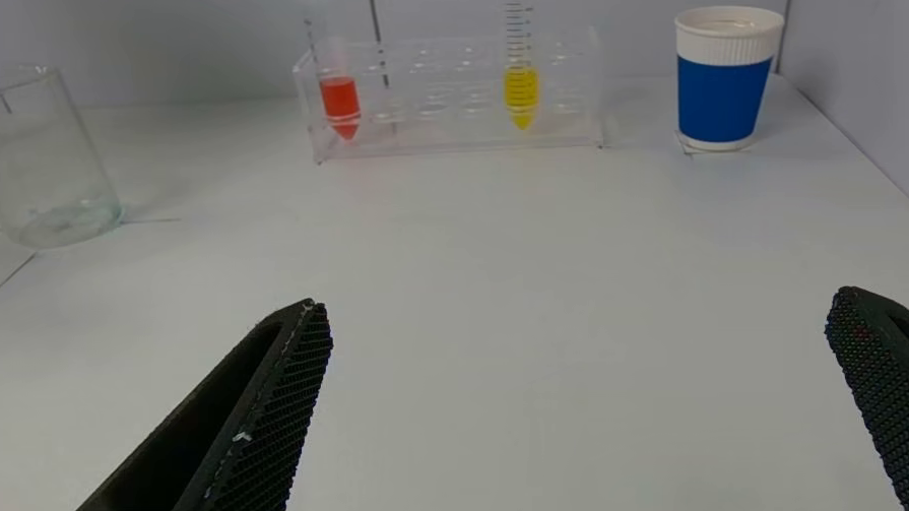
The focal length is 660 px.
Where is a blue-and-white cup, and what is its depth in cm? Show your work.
Position in the image: (728, 35)
Opposite edges: (677, 78), (766, 78)
Size in pixels = 766 − 677 = 89 px
True size ≈ 6.4 cm
Depth = focal length × true size ÷ size in pixels = 660 × 6.4 ÷ 89 = 47.5 cm
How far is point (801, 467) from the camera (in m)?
0.274
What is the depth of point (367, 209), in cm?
47.3
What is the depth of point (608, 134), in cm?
55.8
